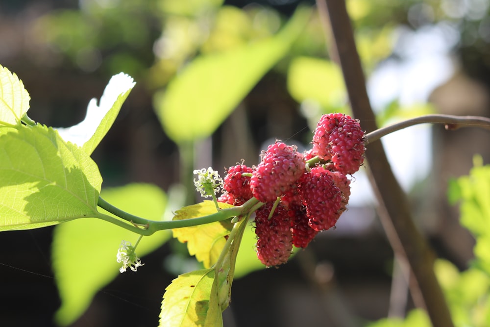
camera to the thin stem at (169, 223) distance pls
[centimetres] 22.8
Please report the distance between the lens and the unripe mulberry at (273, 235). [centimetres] 24.2
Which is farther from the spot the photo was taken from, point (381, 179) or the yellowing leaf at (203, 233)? point (381, 179)
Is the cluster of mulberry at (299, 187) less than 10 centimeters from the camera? No.
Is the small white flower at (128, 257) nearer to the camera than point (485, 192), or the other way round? small white flower at (128, 257)
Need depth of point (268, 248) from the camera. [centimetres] 24.4
